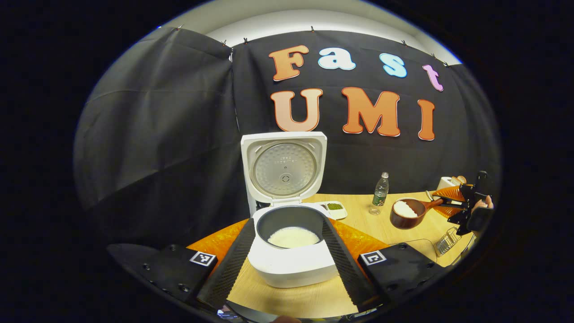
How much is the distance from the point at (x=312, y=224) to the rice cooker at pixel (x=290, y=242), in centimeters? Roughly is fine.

10 centimeters

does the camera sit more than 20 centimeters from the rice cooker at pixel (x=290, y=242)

Yes

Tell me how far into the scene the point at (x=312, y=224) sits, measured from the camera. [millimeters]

430 millimeters

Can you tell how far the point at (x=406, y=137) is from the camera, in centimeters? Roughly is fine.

61 centimeters

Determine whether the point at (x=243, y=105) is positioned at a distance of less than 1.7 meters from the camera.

Yes

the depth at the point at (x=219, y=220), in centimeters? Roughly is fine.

78 centimeters

